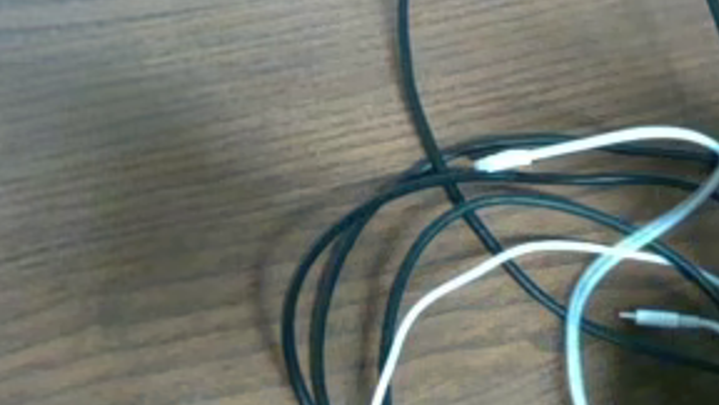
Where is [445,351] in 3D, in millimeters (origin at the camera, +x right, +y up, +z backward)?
(33, -57, -305)

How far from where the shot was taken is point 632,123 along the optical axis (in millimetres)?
356

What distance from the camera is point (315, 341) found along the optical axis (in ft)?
0.982

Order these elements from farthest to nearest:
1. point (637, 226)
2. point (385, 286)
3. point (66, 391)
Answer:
1. point (637, 226)
2. point (385, 286)
3. point (66, 391)

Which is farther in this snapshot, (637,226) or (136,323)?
(637,226)

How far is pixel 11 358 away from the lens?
0.956 feet

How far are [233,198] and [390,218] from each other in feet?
0.201

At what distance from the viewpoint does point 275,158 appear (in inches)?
13.10

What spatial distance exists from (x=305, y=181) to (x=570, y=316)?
118 mm

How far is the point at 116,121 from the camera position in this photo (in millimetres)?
334

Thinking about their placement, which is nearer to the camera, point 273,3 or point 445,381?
point 445,381

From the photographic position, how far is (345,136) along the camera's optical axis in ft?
1.116

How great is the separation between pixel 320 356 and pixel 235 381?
0.031m

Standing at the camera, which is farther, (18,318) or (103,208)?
(103,208)

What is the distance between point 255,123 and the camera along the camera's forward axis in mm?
339

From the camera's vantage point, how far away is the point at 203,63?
13.72 inches

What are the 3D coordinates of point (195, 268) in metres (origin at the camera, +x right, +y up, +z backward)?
(-0.060, -0.025, -0.310)

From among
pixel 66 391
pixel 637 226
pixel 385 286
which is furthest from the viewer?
pixel 637 226

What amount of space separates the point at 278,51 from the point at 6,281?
139 mm

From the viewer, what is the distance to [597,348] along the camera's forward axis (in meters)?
0.310

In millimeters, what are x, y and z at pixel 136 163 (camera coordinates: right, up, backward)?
(-84, 14, -327)

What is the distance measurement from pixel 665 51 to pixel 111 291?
26.5 centimetres

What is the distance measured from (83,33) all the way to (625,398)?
26.1cm
